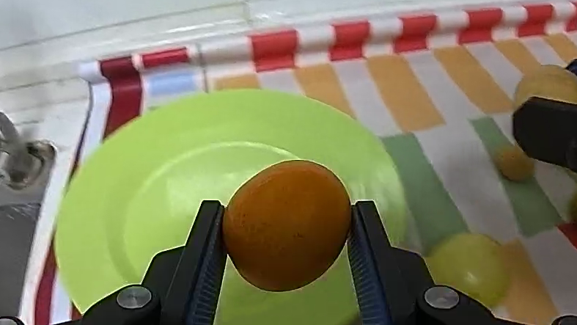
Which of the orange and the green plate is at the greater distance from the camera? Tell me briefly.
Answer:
The green plate lies farther out.
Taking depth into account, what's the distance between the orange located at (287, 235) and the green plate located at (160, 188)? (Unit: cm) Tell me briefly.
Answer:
21.4 cm or so.
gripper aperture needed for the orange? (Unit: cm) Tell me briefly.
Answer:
My estimate is 3.5 cm.
